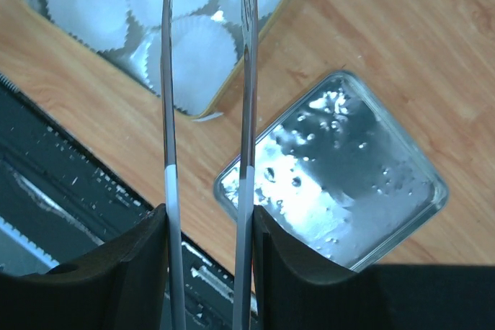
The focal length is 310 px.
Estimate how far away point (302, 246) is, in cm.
9.4
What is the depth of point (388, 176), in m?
0.323
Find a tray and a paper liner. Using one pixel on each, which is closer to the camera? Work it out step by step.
Tray: at (351, 187), depth ≈ 32.6 cm
Paper liner: at (92, 19), depth ≈ 27.9 cm
Comparison: 27.9 < 32.6
Closer: paper liner
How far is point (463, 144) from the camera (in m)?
0.317
